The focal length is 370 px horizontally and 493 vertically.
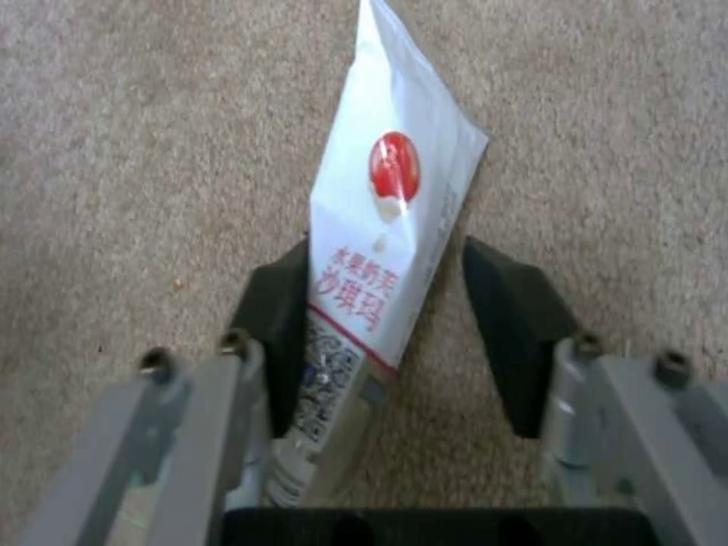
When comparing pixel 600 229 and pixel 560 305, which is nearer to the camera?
pixel 560 305

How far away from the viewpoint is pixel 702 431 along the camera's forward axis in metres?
0.066

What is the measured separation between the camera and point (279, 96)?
0.520ft

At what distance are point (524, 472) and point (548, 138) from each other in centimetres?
9.1

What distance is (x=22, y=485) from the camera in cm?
13.4

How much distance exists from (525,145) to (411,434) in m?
0.091

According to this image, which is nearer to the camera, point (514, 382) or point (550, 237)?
point (514, 382)

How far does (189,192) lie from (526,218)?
13.3cm

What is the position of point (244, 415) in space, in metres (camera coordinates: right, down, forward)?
(-0.024, 0.021, 0.075)

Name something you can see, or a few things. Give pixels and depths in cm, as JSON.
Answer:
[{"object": "wrapper", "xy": [387, 228], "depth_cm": 10.6}]

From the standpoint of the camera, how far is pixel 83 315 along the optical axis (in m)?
0.146

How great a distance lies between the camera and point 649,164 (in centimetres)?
13.3

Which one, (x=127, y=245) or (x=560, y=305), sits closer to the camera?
(x=560, y=305)

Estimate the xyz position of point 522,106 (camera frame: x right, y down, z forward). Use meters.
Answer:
(0.061, -0.049, 0.143)

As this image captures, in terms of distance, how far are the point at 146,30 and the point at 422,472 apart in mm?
192

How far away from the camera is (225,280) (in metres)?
0.143

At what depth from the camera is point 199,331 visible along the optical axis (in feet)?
0.459

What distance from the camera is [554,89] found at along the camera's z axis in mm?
143
